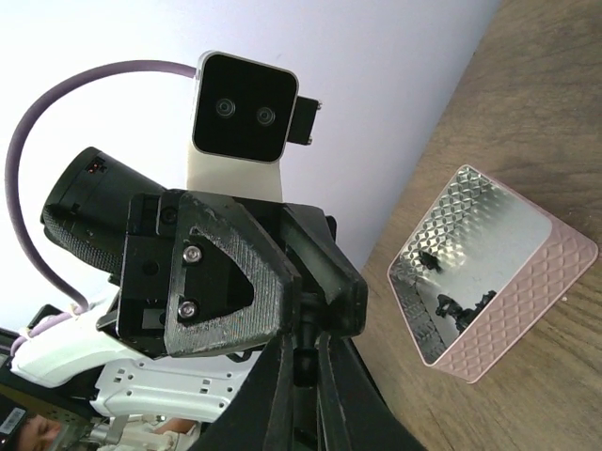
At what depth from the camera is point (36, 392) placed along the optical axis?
385mm

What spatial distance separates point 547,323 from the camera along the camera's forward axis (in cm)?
30.4

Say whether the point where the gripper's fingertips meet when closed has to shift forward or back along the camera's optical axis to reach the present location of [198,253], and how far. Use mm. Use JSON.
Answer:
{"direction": "forward", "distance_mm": 45}

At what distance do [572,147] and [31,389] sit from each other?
0.604m

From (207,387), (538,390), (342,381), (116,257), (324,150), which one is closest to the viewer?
(342,381)

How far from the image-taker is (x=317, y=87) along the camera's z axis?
2.187ft

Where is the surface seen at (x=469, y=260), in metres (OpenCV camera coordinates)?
(0.196, 0.041, 0.420)

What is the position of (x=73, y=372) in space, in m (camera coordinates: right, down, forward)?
(-0.237, 0.155, 0.382)

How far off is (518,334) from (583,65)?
294 millimetres

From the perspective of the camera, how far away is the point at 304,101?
17.8cm

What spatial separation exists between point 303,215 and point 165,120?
56.6cm

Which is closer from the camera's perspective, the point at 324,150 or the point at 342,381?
the point at 342,381

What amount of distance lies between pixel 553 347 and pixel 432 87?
21.45 inches

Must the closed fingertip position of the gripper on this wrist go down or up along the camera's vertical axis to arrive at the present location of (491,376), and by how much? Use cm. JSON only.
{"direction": "down", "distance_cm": 10.5}

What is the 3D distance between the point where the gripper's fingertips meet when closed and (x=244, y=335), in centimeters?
1.8

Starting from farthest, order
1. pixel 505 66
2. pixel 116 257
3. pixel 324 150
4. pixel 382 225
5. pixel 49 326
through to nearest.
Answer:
pixel 382 225, pixel 324 150, pixel 505 66, pixel 49 326, pixel 116 257

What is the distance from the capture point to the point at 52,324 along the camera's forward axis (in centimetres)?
36.7

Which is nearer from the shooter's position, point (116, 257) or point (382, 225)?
point (116, 257)

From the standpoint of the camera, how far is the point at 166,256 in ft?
0.532

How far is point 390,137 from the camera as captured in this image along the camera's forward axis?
706 mm

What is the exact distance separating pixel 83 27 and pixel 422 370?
71.4 cm

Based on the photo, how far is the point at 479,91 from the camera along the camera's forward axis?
0.556 m

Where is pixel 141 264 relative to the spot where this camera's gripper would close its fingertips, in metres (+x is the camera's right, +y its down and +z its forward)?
(-0.070, -0.017, 0.064)

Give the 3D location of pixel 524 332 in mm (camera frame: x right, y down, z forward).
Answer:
(198, 94, 319)

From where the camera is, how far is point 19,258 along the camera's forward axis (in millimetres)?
692

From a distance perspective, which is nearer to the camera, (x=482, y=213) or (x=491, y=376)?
(x=491, y=376)

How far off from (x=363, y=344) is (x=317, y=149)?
35.6cm
